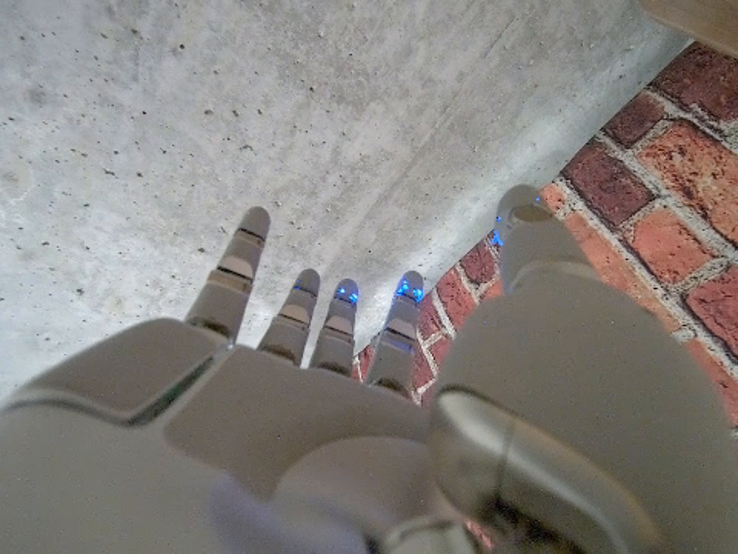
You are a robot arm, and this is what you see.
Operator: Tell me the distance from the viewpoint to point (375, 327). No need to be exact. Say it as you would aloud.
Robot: Eighty-seven centimetres.
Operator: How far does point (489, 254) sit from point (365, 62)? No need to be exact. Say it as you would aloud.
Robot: Thirty-four centimetres.
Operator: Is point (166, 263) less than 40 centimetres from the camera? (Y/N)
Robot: N.
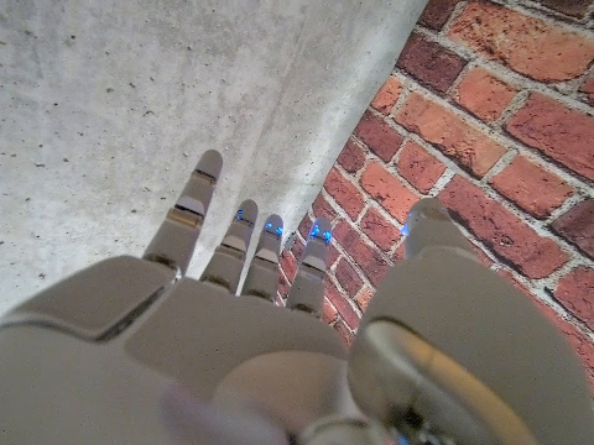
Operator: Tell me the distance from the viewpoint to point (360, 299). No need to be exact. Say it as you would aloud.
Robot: Sixty-five centimetres.
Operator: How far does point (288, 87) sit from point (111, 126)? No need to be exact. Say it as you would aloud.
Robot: Thirty-two centimetres.
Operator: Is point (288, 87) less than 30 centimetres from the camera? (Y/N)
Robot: N.
